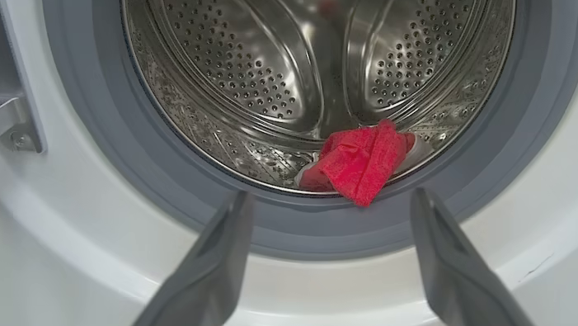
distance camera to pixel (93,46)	24.7 centimeters
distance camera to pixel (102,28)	25.2 centimeters
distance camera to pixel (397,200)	34.2 centimeters
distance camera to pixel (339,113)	62.8 centimeters
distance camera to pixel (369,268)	34.4 centimeters
